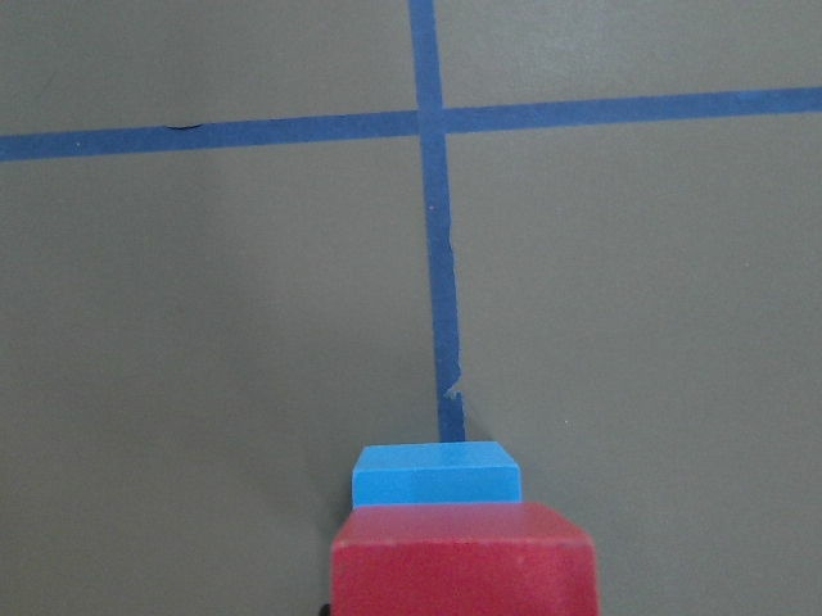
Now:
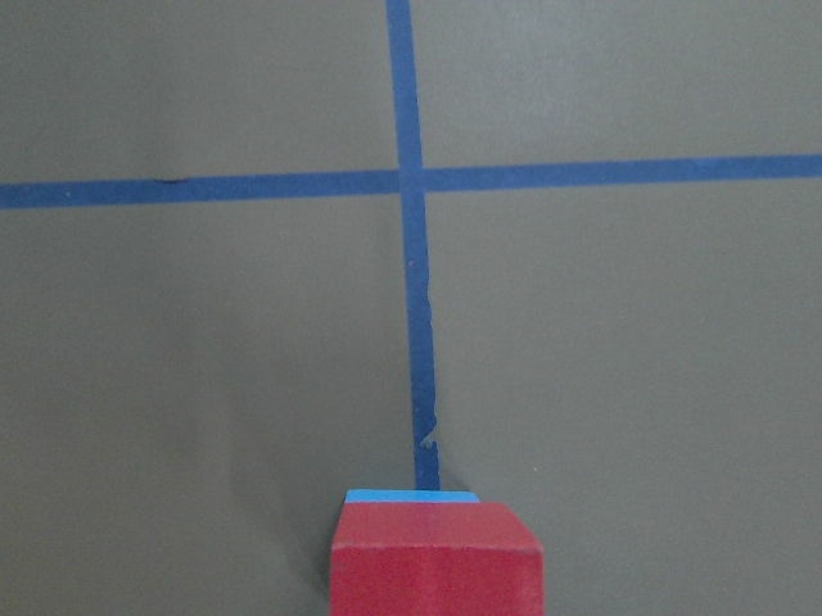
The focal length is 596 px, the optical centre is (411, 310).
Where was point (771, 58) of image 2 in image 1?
out of view
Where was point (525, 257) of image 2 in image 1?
[553, 198]
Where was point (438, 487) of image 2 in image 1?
[464, 438]
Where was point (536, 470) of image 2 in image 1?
[567, 423]
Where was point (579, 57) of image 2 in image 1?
out of view
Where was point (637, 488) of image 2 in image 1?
[677, 442]
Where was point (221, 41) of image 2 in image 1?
out of view
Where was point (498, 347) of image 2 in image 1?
[525, 293]
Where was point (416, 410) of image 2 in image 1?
[439, 360]
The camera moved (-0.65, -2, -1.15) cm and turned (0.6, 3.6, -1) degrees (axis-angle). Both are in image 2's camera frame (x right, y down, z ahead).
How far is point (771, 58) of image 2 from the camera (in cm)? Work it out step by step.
In image 1: out of view, so can't triangulate
Depth by eye ≈ 29.2 cm
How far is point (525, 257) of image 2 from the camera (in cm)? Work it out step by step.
In image 1: (553, 198)
Lens distortion: small
Without the rotation = (553, 198) rotated by (-0.6, -3.6, 1) degrees = (516, 208)
Shift in y = 208 − 257 = -49 px
Pixels from centre = 208 − 310 = -102 px
Depth = (focal length × move down − pixels from centre × move ahead) ÷ shift = (596 × (-2) − (-102) × (-1.15)) ÷ (-49) = (-1192 − 117.3) ÷ (-49) = -1309.3 ÷ (-49) = 26.7 cm
